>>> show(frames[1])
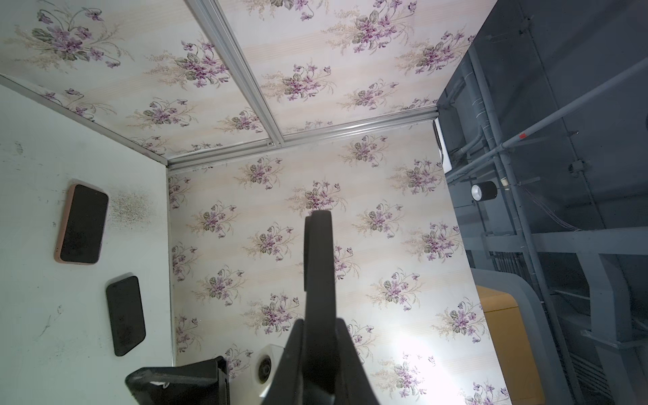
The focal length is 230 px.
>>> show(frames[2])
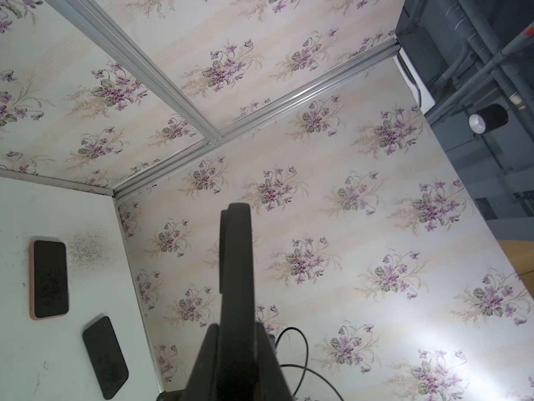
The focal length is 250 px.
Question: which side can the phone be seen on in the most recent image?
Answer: left

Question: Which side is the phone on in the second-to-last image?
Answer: left

